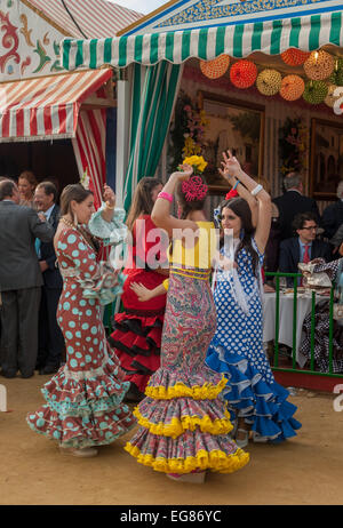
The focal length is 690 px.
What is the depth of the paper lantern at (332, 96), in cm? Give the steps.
Edges: (336, 85), (330, 107)
True size ≈ 29.3 cm
Size in the image = sqrt((336 - 330)^2 + (107 - 85)^2) = 23 px
Depth = focal length * true size / size in the image = 690 * 29.3 / 23 = 879.0 cm
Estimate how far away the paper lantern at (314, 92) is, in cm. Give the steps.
Edges: (303, 93), (327, 92)
True size ≈ 29.4 cm
Size in the image = sqrt((327 - 303)^2 + (93 - 92)^2) = 24 px
Depth = focal length * true size / size in the image = 690 * 29.4 / 24 = 845.2 cm
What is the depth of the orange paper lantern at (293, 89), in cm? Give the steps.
Edges: (292, 74), (292, 101)
True size ≈ 32.6 cm
Size in the image = 101 - 74 = 27 px
Depth = focal length * true size / size in the image = 690 * 32.6 / 27 = 833.1 cm
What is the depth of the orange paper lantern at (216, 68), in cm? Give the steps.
Edges: (199, 65), (229, 65)
True size ≈ 32.1 cm
Size in the image = 229 - 199 = 30 px
Depth = focal length * true size / size in the image = 690 * 32.1 / 30 = 738.3 cm
